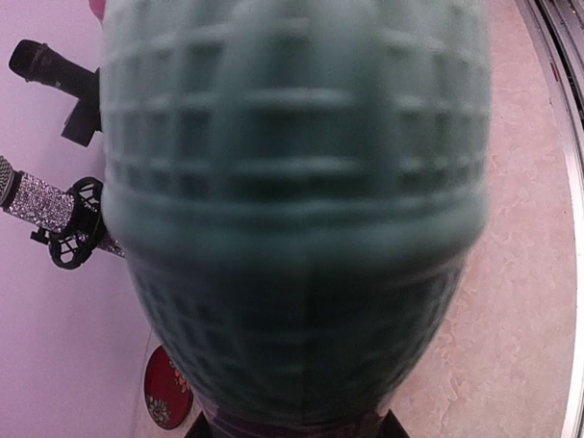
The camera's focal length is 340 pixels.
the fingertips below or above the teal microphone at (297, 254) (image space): below
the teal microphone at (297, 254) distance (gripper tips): 2.7 in
